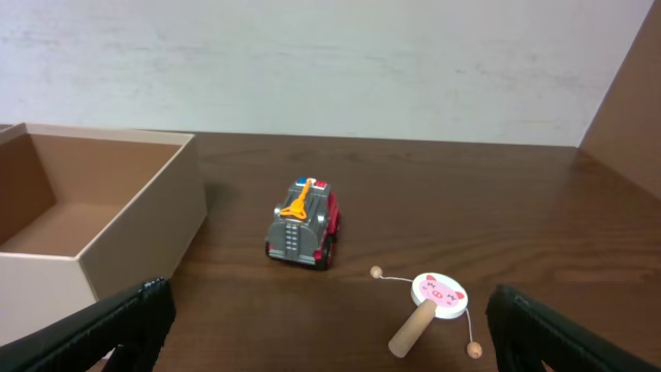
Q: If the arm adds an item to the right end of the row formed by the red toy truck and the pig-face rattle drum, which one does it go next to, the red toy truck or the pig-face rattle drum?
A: the pig-face rattle drum
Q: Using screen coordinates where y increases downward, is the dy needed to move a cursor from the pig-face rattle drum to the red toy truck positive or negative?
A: negative
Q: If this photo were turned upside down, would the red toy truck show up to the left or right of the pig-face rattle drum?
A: right
